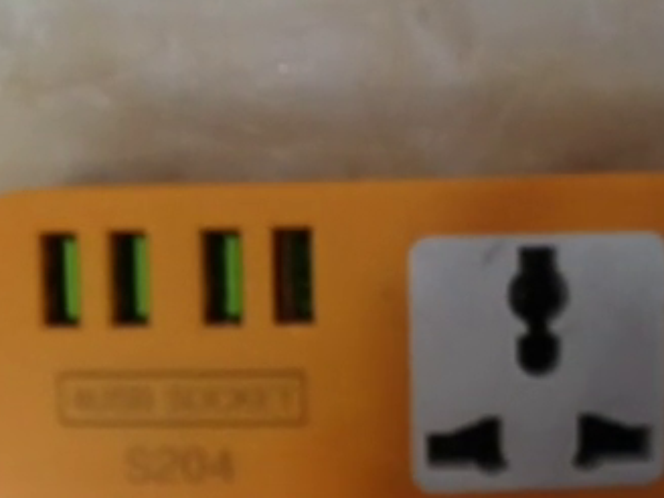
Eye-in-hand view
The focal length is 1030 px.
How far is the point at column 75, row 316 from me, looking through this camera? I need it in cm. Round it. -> About 14 cm
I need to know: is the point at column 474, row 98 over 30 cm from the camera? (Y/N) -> N
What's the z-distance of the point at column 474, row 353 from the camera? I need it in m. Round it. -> About 0.13 m
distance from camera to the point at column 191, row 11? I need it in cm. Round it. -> About 16 cm
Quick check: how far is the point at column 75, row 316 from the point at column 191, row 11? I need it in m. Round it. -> About 0.05 m
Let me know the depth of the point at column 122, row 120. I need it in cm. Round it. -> About 16 cm
